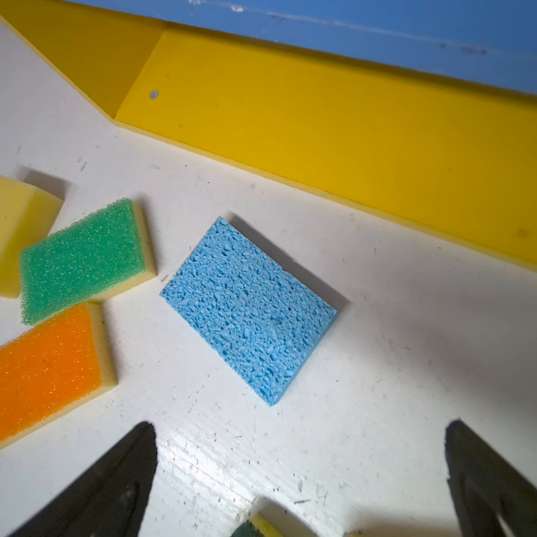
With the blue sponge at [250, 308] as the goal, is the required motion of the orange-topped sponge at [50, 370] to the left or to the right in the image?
right
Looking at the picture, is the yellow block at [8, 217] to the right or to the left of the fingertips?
left
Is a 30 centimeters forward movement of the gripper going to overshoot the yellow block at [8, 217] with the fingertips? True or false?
true
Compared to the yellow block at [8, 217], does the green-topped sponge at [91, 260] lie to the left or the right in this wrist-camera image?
right
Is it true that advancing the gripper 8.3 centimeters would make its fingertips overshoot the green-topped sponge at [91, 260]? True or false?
false
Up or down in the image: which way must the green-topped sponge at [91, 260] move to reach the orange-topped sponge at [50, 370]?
down
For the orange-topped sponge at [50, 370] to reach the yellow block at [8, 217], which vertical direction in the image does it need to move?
up
